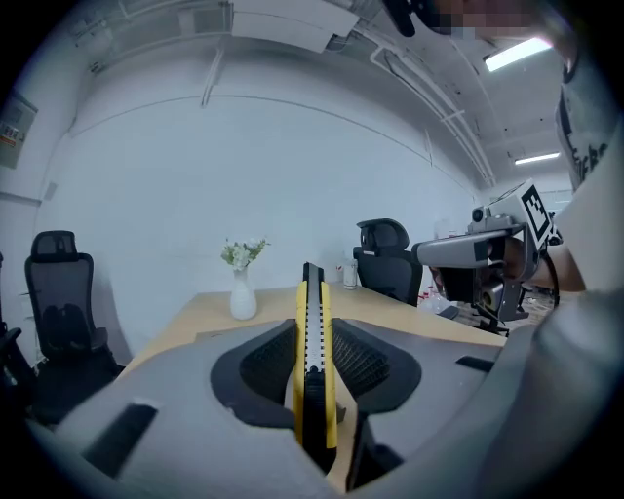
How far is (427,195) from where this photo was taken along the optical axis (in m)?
1.473

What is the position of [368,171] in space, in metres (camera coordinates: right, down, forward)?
(0.496, -0.657, 1.153)

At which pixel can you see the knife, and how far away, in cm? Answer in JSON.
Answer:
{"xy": [315, 361], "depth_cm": 9.6}

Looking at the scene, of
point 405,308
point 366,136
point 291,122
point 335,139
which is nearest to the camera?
point 405,308

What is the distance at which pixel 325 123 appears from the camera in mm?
1003

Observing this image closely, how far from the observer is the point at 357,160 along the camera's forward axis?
3.650 feet

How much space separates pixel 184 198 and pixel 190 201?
4.5cm

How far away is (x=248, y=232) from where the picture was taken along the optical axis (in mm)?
852

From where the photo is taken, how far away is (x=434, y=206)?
1.527 metres

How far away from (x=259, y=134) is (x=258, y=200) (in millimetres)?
488

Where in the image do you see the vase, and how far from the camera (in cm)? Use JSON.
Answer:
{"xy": [242, 296], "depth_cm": 49.7}

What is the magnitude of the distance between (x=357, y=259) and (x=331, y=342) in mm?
904

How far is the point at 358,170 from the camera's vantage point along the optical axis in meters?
1.115

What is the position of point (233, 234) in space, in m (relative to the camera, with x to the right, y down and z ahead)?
(-0.464, -0.072, 0.823)

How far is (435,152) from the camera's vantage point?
5.318 ft

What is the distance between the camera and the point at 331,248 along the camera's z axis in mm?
1039

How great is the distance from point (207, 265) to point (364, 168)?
1383 millimetres

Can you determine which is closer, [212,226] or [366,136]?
[212,226]

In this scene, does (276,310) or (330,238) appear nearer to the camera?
(276,310)
